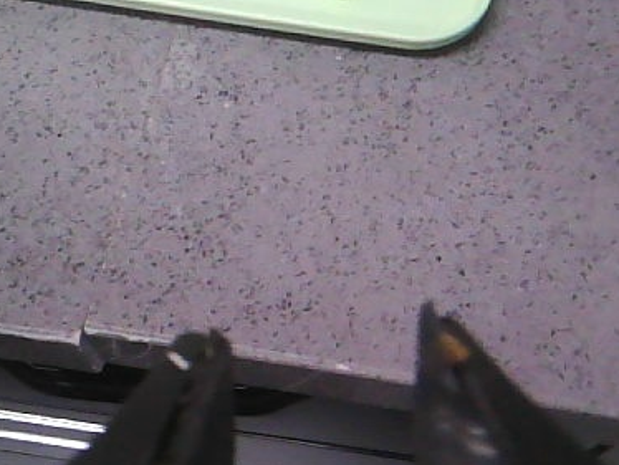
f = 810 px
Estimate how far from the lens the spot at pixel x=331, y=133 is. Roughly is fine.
13 inches
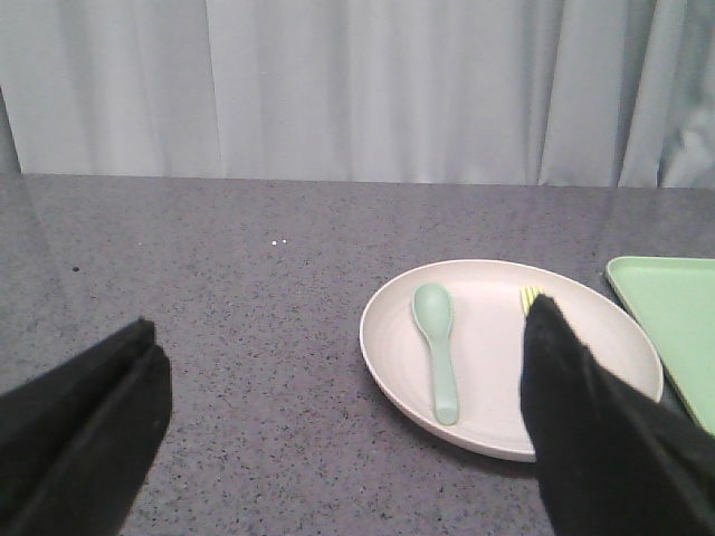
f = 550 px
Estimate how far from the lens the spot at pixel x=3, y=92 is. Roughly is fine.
29 inches
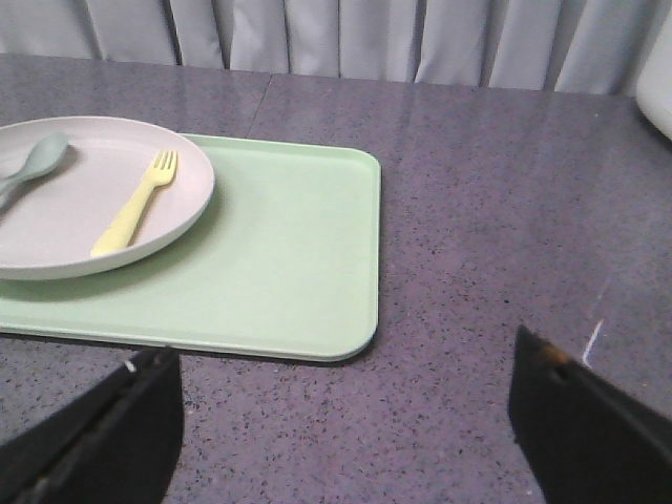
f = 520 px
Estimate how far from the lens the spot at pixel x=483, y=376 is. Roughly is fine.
13 inches
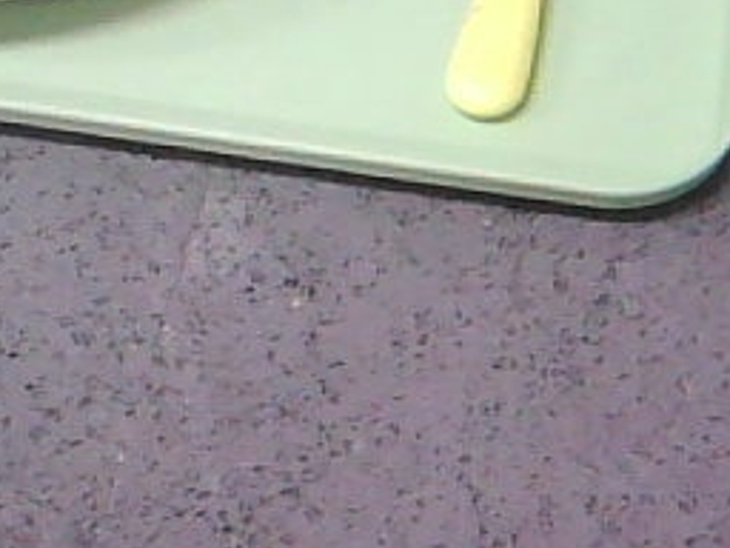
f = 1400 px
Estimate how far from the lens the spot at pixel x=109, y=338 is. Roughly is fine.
14 inches
